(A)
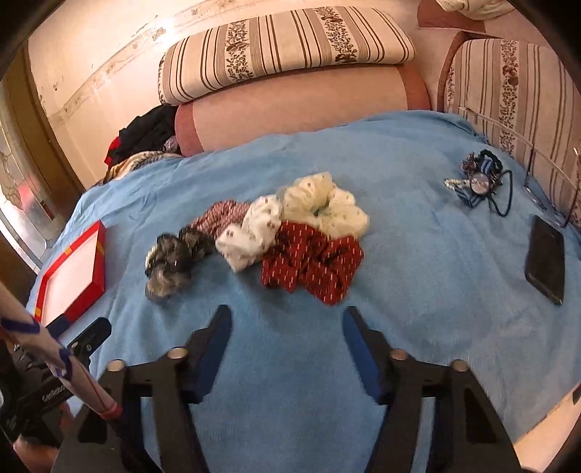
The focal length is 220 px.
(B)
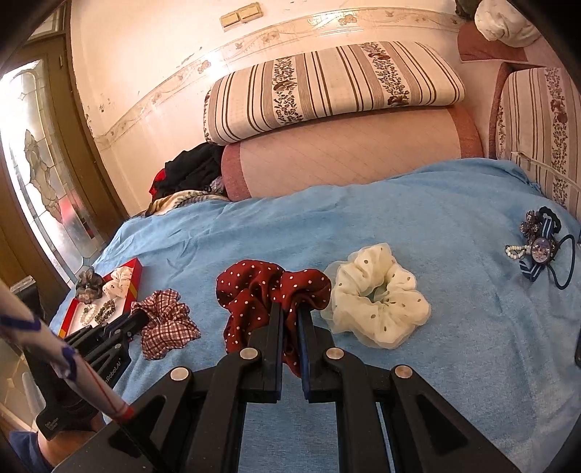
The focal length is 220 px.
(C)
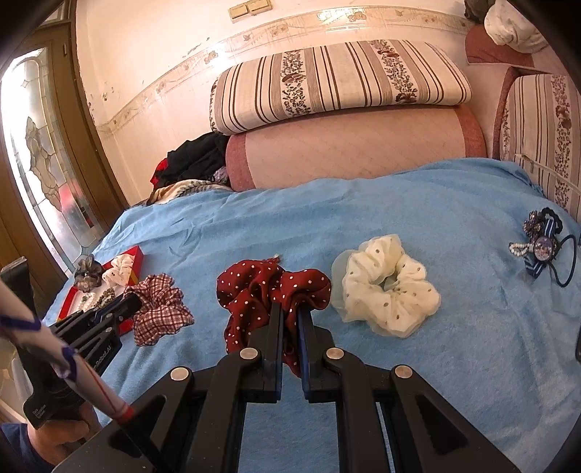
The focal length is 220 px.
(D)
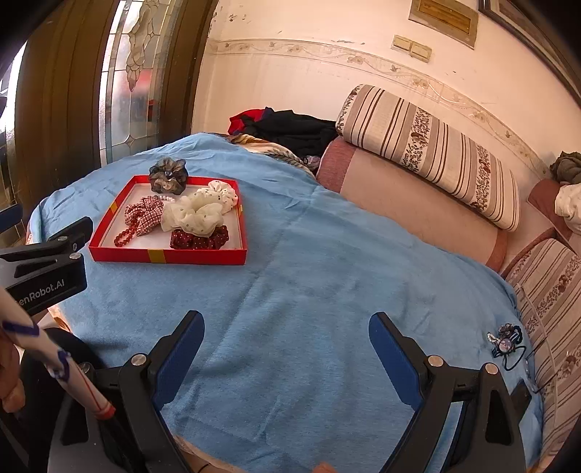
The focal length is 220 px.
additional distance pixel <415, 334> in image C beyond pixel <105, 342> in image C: 6.2 centimetres.
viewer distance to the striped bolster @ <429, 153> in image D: 54.3 centimetres.
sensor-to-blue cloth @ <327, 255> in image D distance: 42.5 centimetres.
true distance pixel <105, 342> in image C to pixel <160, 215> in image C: 59.4 centimetres.
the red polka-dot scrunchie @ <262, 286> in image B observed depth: 12.6 centimetres.
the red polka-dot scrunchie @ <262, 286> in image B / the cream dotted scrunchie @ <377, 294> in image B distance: 15.2 centimetres.
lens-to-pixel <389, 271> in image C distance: 22.5 centimetres.
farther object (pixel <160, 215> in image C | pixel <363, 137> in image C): Pixel <160, 215> in image C.
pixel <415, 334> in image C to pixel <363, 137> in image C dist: 48.8 centimetres.
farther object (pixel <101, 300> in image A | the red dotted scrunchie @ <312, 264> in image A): Pixel <101, 300> in image A.
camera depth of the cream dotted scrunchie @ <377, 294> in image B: 22.5 centimetres.
